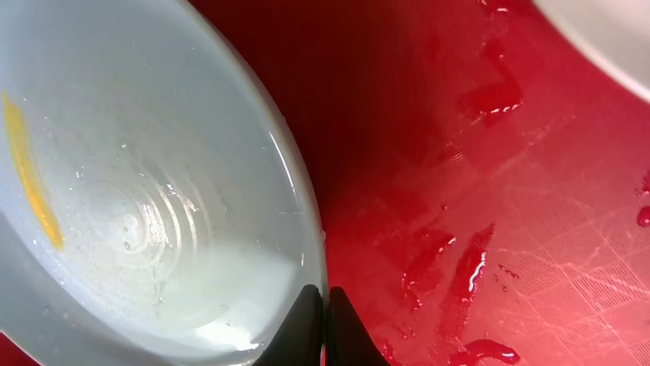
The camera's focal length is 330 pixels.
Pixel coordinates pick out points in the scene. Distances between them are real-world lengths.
Input: How far do you reckon point x=551, y=277 is from point x=482, y=109? A rough figure will do.
Output: 0.05 m
Input: In this photo, does point x=211, y=231 lie less than 0.07 m from the point the shot was taken from?
Output: no
Input: How distant is point x=273, y=108 from point x=211, y=231? A rough figure will do.
Output: 0.05 m
Input: What's the camera's distance to point x=551, y=277? A rough figure will do.
Output: 0.09 m
Input: Find the depth of point x=518, y=129. A rough figure will do.
Output: 0.08 m
Input: Depth check: is point x=496, y=181 in front of point x=200, y=191 from the camera's point of view?
Output: yes
